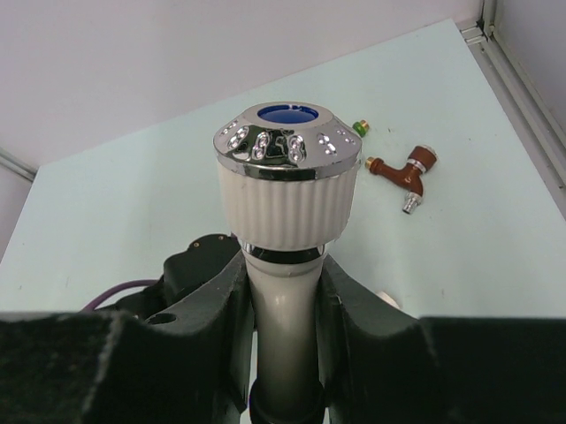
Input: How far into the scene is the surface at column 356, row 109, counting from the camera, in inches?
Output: about 25.2 inches
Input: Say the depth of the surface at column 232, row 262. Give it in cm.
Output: about 12.2 centimetres
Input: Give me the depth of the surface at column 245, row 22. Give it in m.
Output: about 0.651 metres
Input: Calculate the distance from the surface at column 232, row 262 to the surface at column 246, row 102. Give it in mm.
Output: about 697 millimetres
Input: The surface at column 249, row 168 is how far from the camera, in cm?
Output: about 8.7 centimetres
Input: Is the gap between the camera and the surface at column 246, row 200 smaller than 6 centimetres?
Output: no
